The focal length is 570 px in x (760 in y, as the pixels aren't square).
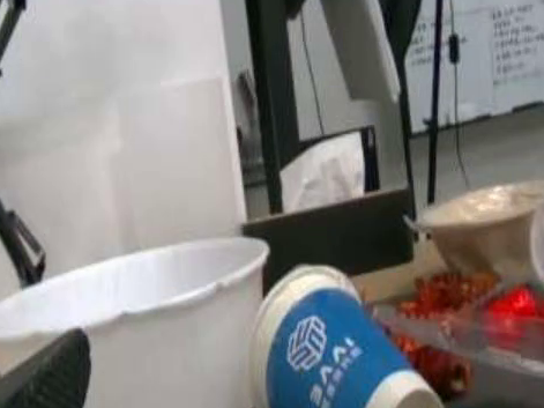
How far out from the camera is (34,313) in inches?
18.59

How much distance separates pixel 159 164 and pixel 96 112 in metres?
0.112

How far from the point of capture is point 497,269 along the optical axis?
535 millimetres

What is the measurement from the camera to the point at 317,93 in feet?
9.139

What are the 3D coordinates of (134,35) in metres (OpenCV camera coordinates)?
(-0.191, -0.174, 0.808)

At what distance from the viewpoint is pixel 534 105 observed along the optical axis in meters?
2.689

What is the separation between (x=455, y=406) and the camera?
1.219 feet

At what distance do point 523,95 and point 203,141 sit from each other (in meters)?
2.299

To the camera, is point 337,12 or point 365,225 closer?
point 365,225

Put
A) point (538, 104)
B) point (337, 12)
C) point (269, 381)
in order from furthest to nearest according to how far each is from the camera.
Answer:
point (538, 104) → point (337, 12) → point (269, 381)

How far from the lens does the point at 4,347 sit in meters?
0.352

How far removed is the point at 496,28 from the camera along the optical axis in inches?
103.95

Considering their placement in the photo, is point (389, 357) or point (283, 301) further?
point (283, 301)

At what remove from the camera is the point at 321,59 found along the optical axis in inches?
108.66

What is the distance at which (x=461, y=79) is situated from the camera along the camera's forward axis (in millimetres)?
2644

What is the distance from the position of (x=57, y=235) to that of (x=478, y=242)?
58.2 centimetres

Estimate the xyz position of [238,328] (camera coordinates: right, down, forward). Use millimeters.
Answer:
(-22, 65, 383)

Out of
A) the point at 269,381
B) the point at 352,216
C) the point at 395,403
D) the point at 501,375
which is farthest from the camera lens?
the point at 352,216

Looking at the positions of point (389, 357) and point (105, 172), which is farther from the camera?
point (105, 172)

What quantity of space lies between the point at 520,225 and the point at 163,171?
46.8 cm

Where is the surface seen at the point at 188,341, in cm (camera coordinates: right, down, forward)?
(-5.2, 6.6, 35.5)

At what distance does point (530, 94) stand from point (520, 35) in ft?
0.687
